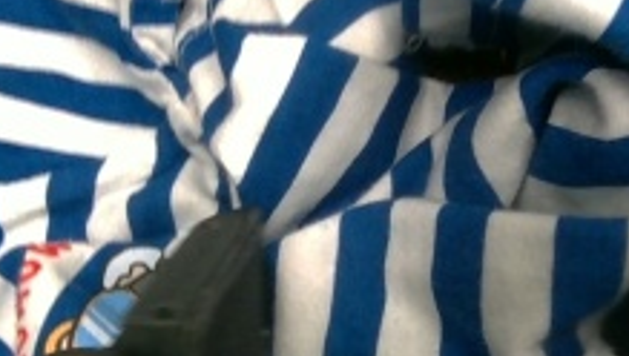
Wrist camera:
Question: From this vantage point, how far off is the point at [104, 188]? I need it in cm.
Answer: 14.6 cm.

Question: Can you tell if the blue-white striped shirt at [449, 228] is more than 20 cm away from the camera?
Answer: No.

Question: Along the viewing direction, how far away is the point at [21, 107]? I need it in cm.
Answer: Estimated at 15.3 cm.

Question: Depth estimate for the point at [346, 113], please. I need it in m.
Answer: Approximately 0.099 m.

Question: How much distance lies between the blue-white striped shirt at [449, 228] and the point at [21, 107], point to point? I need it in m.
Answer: 0.114 m or so.

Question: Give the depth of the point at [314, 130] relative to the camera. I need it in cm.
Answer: 9.8 cm.

